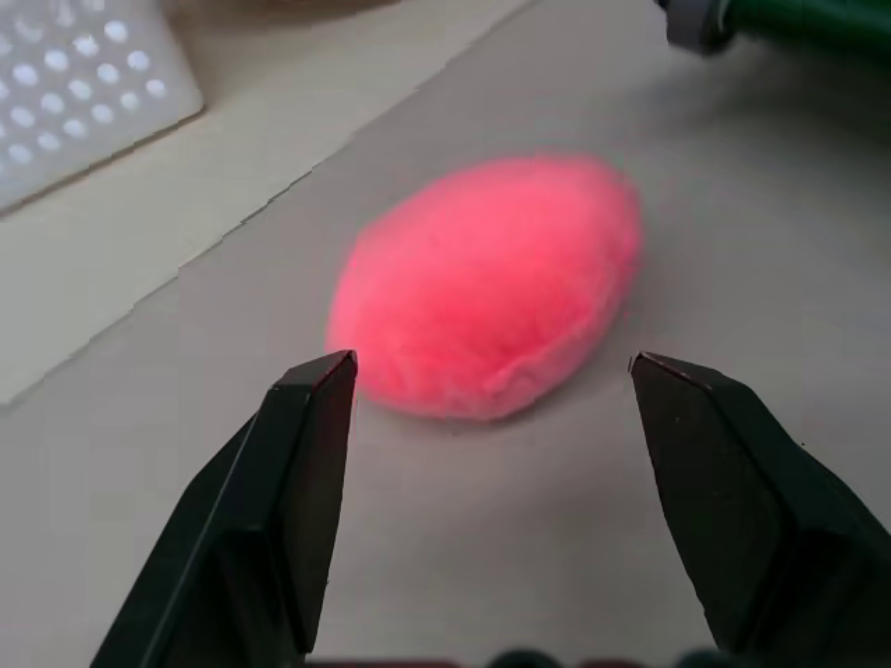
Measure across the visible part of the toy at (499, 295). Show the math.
Real span ≈ 6.5 cm
Edges: (424, 190), (560, 380)
Span in the image = √((560 − 424)² + (380 − 190)²) = 234 px
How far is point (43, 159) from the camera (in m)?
0.28
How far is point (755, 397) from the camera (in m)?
0.08
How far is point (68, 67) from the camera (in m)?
0.26
